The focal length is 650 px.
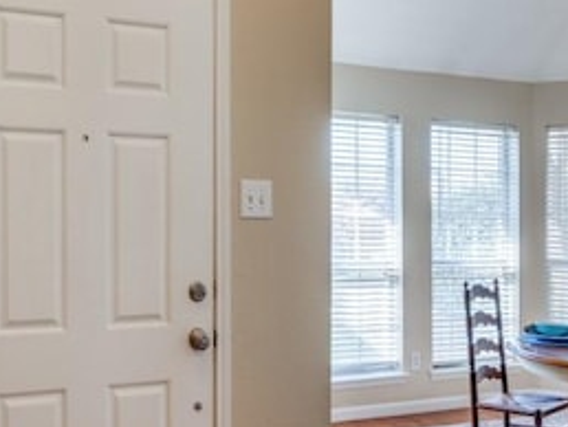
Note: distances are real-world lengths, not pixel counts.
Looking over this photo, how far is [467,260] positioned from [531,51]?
1.49 m

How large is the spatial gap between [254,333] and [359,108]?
266cm

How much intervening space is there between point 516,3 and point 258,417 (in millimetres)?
3371

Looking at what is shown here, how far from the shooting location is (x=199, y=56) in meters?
2.05

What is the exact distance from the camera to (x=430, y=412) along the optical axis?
4.63 meters

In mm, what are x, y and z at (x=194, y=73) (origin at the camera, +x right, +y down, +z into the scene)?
(-288, -434, 2040)

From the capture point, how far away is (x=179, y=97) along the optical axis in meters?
2.02

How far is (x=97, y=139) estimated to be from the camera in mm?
1898

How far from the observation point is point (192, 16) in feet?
6.71

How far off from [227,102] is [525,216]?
3.56 metres

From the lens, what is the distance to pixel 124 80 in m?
1.94

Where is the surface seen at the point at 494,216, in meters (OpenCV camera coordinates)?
(1.48, 0.03, 4.96)

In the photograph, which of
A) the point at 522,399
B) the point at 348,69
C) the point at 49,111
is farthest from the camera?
the point at 348,69

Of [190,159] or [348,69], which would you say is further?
[348,69]

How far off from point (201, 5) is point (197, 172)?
20.6 inches

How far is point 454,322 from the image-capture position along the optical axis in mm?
4782

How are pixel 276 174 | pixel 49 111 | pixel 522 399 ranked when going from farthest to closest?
pixel 522 399 > pixel 276 174 > pixel 49 111

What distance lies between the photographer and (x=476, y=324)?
3.39m

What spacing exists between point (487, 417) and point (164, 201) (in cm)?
339

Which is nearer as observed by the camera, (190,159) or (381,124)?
(190,159)

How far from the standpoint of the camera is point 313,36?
2.23m

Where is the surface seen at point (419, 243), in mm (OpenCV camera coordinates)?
(895, 211, 4629)

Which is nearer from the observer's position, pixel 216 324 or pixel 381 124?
pixel 216 324
